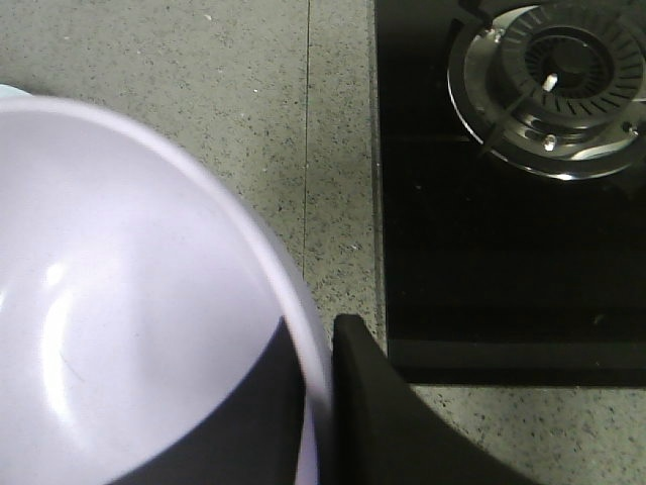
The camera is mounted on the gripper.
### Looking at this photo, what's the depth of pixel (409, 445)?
The z-distance from the camera to pixel (409, 445) is 2.7 inches.

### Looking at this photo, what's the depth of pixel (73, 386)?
The z-distance from the camera to pixel (73, 386) is 6.5 inches.

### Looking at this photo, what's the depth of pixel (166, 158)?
The z-distance from the camera to pixel (166, 158) is 4.6 inches.

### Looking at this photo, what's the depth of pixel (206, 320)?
The z-distance from the camera to pixel (206, 320) is 6.3 inches.

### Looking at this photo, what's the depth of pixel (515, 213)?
The z-distance from the camera to pixel (515, 213) is 14.8 inches.

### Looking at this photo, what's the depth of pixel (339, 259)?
The z-distance from the camera to pixel (339, 259) is 14.4 inches.

